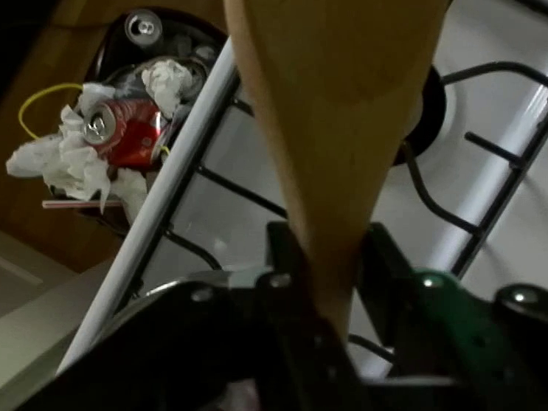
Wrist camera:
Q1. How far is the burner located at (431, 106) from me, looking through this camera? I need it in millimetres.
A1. 435 millimetres

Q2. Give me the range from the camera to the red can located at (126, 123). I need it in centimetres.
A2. 71.1 centimetres

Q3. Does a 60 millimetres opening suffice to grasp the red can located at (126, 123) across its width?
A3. no

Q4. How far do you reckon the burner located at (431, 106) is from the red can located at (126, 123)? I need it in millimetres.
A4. 405 millimetres

